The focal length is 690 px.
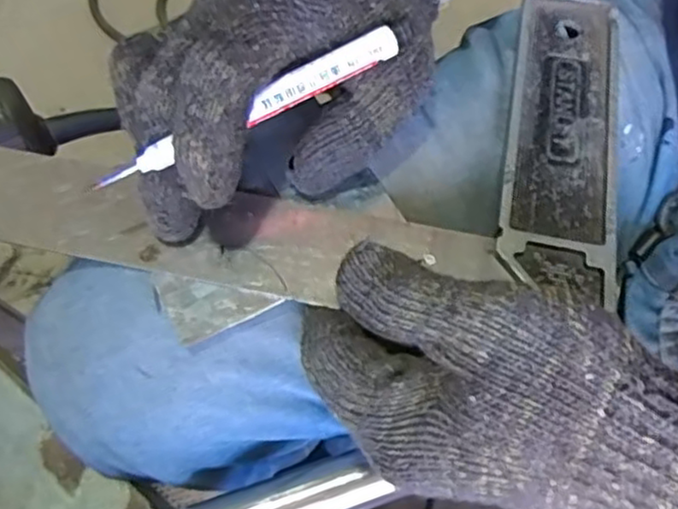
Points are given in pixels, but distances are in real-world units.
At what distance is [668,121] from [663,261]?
0.228ft

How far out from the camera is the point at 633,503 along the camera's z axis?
0.210 meters

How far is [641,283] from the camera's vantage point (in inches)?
12.29

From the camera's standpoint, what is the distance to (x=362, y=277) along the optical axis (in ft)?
0.816

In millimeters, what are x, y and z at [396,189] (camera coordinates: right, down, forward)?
(24, -27, 292)

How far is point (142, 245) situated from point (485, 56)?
18.7 centimetres

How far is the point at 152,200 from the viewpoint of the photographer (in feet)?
0.851

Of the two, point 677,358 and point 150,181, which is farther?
point 677,358

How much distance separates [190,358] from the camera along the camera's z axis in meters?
0.259

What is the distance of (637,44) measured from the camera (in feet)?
1.128

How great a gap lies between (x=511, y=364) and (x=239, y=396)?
10.9cm

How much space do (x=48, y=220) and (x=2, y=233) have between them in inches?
0.72

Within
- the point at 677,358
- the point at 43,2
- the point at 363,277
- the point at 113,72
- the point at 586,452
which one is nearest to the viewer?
the point at 586,452

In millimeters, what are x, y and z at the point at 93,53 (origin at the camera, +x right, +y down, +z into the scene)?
(-390, -319, 1092)

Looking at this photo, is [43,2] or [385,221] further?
[43,2]

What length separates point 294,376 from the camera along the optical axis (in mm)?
271

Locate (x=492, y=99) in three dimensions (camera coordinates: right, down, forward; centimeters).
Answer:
(7.0, -7.1, 31.7)

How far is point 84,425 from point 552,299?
7.27 inches

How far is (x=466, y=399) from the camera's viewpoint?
8.42 inches

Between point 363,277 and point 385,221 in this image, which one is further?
point 385,221

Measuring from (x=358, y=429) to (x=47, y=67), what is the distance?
1.038 m

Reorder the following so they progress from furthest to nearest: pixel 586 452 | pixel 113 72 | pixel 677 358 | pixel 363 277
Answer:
1. pixel 677 358
2. pixel 113 72
3. pixel 363 277
4. pixel 586 452

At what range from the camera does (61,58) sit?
109.0cm
